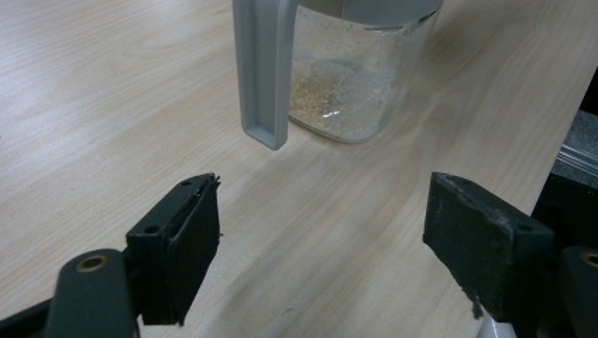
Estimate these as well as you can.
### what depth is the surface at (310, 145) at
6.7 inches

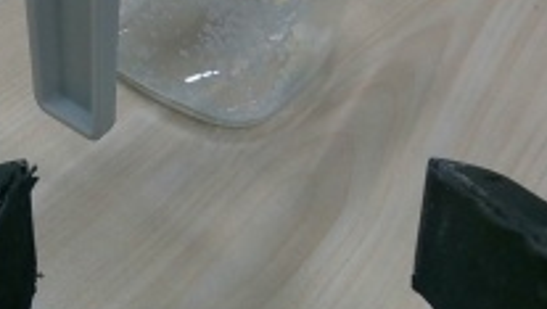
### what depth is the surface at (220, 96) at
6.6 inches

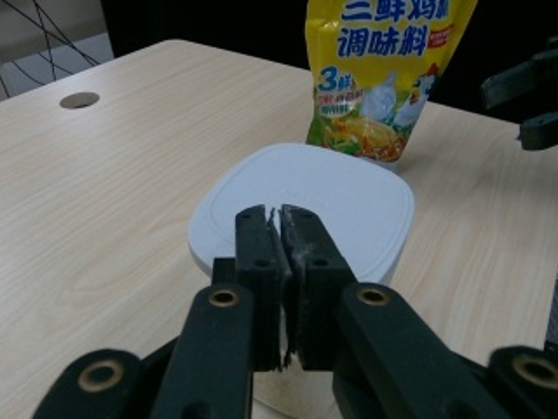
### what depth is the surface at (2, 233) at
11.1 inches

